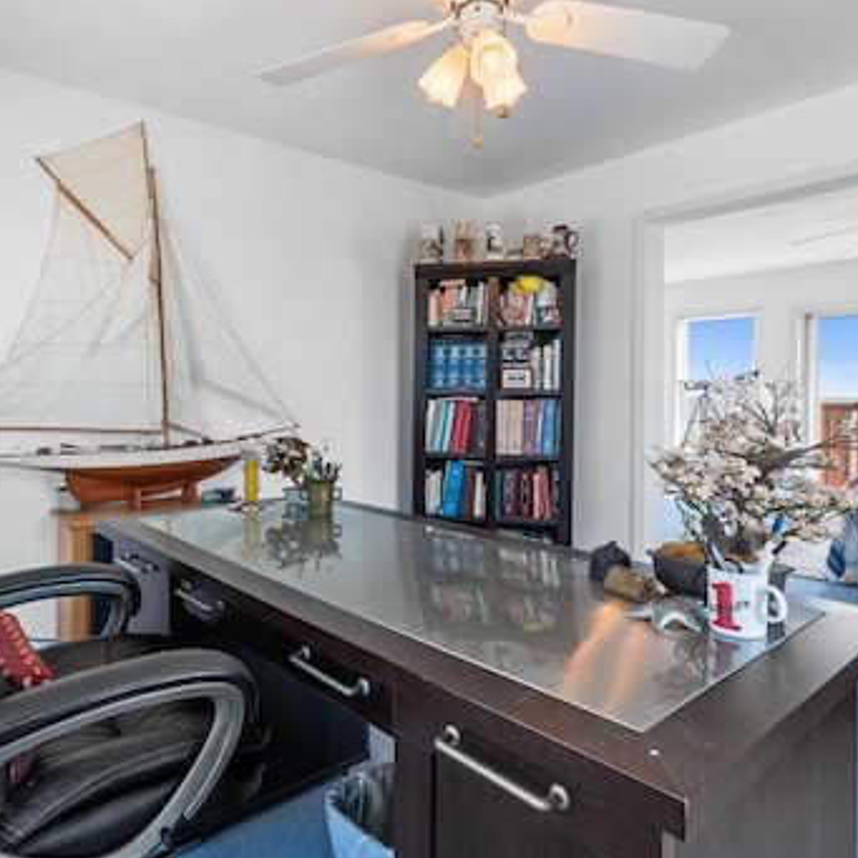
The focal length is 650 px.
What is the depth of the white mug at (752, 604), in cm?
99.5
